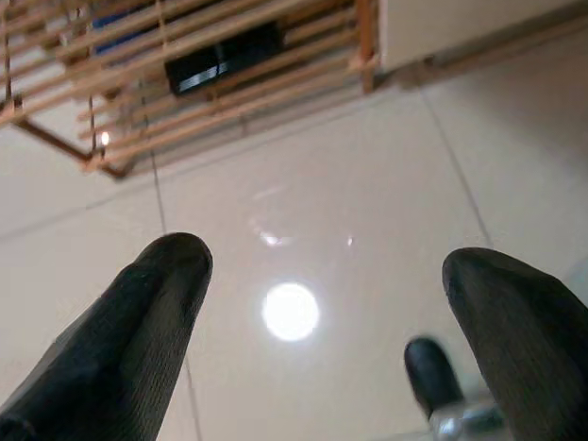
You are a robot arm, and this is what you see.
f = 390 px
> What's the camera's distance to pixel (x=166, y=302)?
0.073 m.
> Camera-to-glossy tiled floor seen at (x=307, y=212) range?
0.740 m.
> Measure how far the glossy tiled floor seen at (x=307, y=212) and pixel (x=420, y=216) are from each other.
0.209 m.
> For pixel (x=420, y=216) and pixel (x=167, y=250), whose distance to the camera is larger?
Pixel (x=420, y=216).
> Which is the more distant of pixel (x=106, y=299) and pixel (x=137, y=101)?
Pixel (x=137, y=101).
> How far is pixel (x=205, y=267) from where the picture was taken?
0.100 m.
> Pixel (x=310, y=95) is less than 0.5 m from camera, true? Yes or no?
No.
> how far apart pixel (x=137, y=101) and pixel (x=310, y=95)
0.373 m.
